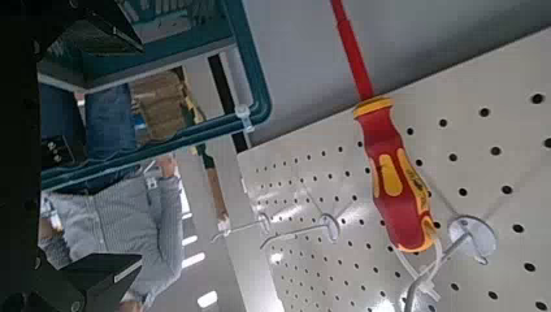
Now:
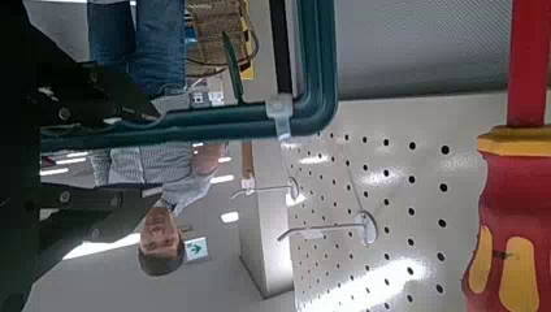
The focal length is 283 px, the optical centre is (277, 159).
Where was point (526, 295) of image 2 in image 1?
[395, 183]
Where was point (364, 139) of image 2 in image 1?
[308, 157]
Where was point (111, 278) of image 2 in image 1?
out of view
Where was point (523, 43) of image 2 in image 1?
[352, 62]
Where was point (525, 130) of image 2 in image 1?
[366, 101]
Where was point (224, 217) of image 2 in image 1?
[201, 301]
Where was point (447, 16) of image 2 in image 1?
[337, 62]
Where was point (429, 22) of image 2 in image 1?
[328, 68]
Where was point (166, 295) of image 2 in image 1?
out of view
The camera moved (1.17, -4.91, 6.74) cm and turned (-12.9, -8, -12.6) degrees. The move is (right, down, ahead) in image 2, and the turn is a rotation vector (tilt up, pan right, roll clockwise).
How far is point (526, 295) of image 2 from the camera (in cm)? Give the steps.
In image 1: (395, 183)
Lens distortion: small
Corrected for the turn = (395, 183) rotated by (12.9, 8, 12.6) degrees = (442, 150)
Parallax in y = 150 - 295 = -145 px
Pixels from centre = 150 - 159 = -9 px
Depth = (focal length * move down - pixels from centre * move ahead) / parallax = (283 * (-4.91) - (-9) * 6.74) / (-145) = (-1389.53 - (-60.66)) / (-145) = -1328.87 / (-145) = 9.2 cm
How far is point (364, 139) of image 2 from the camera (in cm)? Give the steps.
In image 1: (308, 157)
Lens distortion: small
Corrected for the turn = (308, 157) rotated by (12.9, 8, 12.6) degrees = (357, 103)
Parallax in y = 103 - 139 = -36 px
Pixels from centre = 103 - 159 = -56 px
Depth = (focal length * move down - pixels from centre * move ahead) / parallax = (283 * (-4.91) - (-56) * 6.74) / (-36) = (-1389.53 - (-377.44)) / (-36) = -1012.09 / (-36) = 28.1 cm
